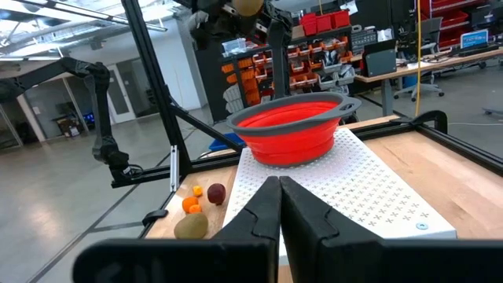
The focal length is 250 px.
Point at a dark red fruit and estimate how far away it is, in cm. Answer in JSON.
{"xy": [215, 192], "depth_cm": 60.0}
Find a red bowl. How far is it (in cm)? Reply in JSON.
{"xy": [285, 128], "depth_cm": 33.9}
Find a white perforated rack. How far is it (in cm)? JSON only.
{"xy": [350, 179], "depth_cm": 32.8}
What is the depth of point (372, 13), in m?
4.846
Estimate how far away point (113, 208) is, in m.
2.909
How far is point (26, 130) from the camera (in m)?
6.025
